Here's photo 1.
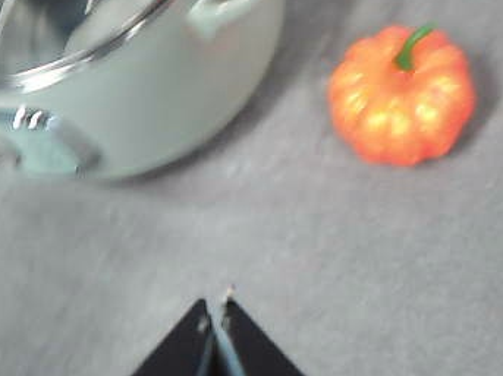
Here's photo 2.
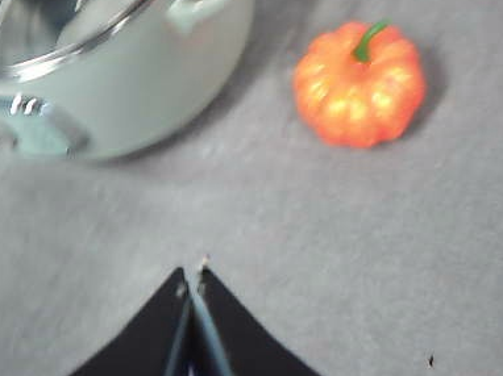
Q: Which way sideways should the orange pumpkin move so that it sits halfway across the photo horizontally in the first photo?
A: Left
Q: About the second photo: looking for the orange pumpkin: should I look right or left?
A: Right
